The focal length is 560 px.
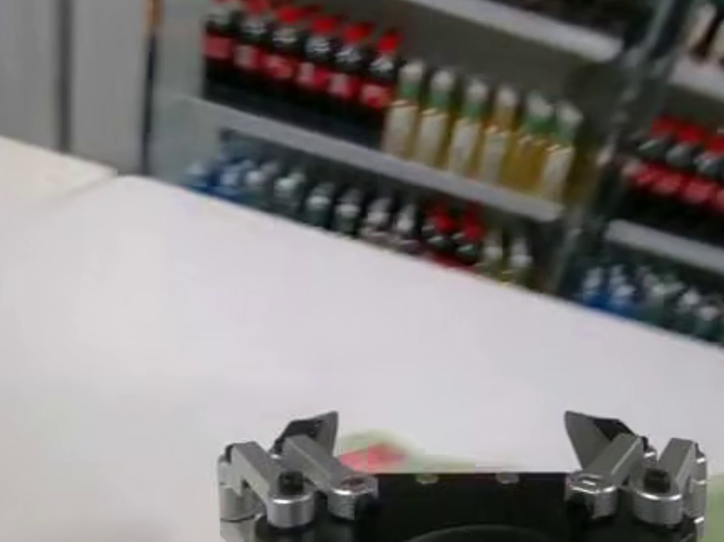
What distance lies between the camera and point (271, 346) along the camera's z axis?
39.8 cm

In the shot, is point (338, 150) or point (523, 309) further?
point (338, 150)

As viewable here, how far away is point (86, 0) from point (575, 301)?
172.6cm

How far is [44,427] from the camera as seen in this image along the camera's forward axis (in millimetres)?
299

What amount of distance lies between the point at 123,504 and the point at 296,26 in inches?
45.15

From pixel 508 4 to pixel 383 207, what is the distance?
53.4 centimetres

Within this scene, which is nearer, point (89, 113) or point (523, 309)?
point (523, 309)

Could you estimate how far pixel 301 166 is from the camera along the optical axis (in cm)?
148.5

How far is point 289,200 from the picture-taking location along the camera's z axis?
1326mm

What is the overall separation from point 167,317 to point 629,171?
101.2 cm

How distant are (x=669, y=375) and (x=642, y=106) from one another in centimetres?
76.0

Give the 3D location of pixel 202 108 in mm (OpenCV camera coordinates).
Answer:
(-349, -360, 1283)

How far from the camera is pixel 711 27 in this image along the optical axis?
3.599ft

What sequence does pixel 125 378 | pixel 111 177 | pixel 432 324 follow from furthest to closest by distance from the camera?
pixel 111 177, pixel 432 324, pixel 125 378

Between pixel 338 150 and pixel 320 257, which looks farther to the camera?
pixel 338 150

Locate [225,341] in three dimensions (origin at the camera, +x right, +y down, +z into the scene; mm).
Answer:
(-92, 49, 391)

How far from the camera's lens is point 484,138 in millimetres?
1227

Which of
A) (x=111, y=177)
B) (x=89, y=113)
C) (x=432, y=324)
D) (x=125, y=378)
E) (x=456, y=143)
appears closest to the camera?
(x=125, y=378)

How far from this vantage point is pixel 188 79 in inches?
52.16

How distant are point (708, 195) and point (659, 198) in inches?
4.19

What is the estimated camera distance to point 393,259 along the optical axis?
56.7cm

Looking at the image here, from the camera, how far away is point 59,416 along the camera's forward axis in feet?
1.01

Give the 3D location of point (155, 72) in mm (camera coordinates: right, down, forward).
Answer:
(-421, -407, 1204)
